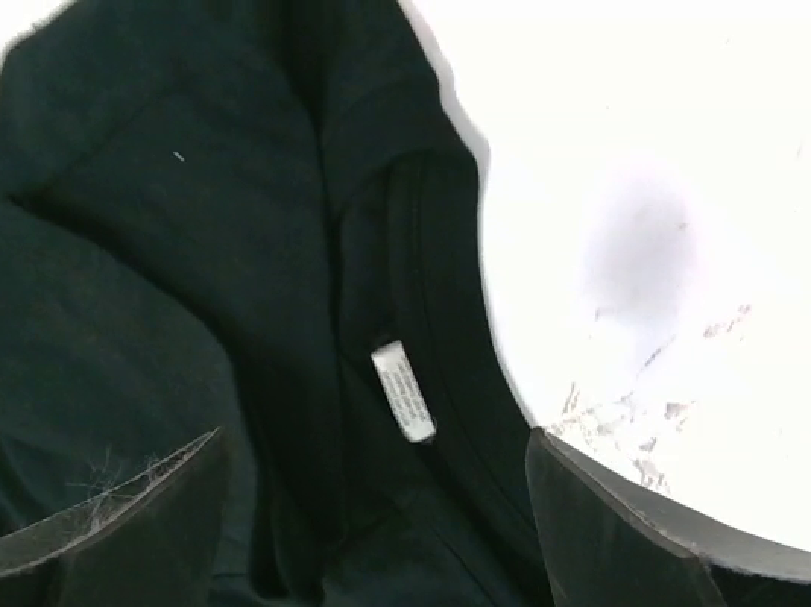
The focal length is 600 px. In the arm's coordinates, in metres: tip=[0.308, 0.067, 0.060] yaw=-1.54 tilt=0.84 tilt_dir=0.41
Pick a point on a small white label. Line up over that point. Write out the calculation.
Small white label: pixel (392, 364)
Going straight down, the gripper lands at: (434, 416)
Offset right in the image ≈ -0.015 m
Offset up in the image ≈ 0.016 m
Image right, in the arm's axes = (cos(yaw), sin(yaw)) = (cos(-1.54), sin(-1.54)) = (0.031, -1.000)
Image up, in the arm's axes = (-sin(yaw), cos(yaw)) = (1.000, 0.031)
Move = offset right * image right + offset up * image up = -0.015 * (0.031, -1.000) + 0.016 * (1.000, 0.031) = (0.016, 0.015) m
New position = tip + move = (0.308, 0.067) + (0.016, 0.015) = (0.324, 0.082) m
Length of the move = sqrt(0.016^2 + 0.015^2) = 0.022 m
Lined up to begin with (within 0.02 m)? 0.022 >= 0.02, so no
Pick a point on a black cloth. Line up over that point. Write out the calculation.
Black cloth: pixel (210, 198)
Going straight down, the gripper lands at: (434, 416)
Offset right in the image ≈ -0.082 m
Offset up in the image ≈ 0.074 m
Image right, in the arm's axes = (cos(yaw), sin(yaw)) = (cos(-1.54), sin(-1.54)) = (0.031, -1.000)
Image up, in the arm's axes = (-sin(yaw), cos(yaw)) = (1.000, 0.031)
Move = offset right * image right + offset up * image up = -0.082 * (0.031, -1.000) + 0.074 * (1.000, 0.031) = (0.071, 0.084) m
New position = tip + move = (0.308, 0.067) + (0.071, 0.084) = (0.379, 0.151) m
Length of the move = sqrt(0.071^2 + 0.084^2) = 0.110 m
Lined up to begin with (within 0.02 m)? 0.110 >= 0.02, so no
